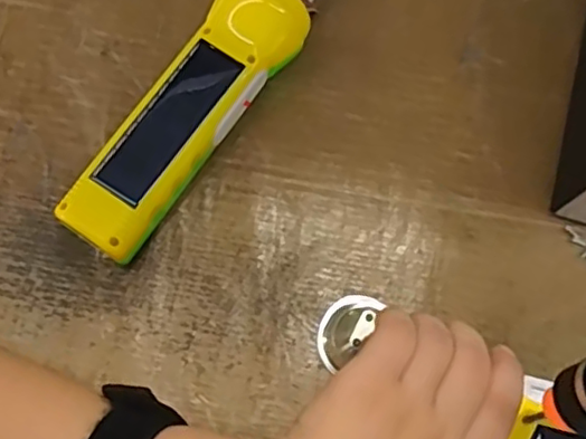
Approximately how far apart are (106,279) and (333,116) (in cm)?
15.3

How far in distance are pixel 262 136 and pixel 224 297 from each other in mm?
93

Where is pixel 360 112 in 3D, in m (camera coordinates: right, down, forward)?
(0.037, -0.060, 0.386)

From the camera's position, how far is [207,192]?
36.5cm

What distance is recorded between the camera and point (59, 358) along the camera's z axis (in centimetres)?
32.9

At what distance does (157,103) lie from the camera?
33.9 centimetres

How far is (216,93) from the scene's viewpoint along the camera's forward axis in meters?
0.34

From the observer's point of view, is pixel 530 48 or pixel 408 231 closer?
pixel 408 231

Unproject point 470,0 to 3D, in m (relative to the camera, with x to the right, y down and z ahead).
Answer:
(0.104, -0.130, 0.414)

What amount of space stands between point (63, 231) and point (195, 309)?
0.08 metres

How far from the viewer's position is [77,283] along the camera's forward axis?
1.128ft

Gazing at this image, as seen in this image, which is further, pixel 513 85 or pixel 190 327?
pixel 513 85

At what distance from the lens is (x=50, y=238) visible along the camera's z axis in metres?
0.35

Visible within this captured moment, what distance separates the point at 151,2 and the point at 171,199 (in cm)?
13.2

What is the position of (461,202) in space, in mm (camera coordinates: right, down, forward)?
(89, -9, 374)

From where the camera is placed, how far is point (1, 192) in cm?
35.6

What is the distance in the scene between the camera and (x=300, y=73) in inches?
15.34

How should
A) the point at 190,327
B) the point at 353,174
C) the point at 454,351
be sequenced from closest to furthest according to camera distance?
1. the point at 454,351
2. the point at 190,327
3. the point at 353,174

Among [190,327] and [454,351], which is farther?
[190,327]

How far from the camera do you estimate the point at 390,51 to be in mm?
398

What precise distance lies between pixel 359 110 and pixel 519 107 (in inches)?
3.53

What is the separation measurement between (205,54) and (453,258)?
0.548 ft

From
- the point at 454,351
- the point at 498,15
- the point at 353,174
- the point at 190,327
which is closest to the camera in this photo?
the point at 454,351
